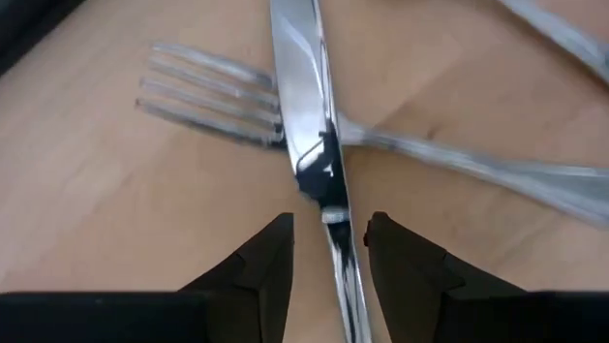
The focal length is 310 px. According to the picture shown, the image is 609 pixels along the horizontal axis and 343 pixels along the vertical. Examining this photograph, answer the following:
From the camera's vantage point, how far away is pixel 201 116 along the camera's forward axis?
11.9 cm

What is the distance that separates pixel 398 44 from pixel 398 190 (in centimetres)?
5.4

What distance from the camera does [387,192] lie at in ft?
0.393

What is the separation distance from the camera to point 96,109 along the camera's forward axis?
12.0 centimetres

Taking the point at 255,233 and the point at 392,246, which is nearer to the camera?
the point at 392,246

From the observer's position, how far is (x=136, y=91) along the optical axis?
119 mm

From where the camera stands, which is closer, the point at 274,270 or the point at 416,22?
the point at 274,270

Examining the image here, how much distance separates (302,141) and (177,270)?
0.072 meters

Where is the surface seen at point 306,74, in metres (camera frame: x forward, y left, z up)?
(0.112, -0.001, 0.035)

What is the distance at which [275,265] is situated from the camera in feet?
0.228

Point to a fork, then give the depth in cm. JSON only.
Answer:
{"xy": [211, 99], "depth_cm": 11.8}

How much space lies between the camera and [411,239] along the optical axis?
0.082 metres

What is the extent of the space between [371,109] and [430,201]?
0.042 meters

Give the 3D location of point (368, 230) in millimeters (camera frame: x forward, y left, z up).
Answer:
(107, -22, -20)

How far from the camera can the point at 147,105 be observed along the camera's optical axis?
0.392 ft

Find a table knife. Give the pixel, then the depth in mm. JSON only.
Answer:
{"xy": [318, 142], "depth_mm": 113}

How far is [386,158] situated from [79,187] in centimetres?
12.0

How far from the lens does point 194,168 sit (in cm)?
12.1
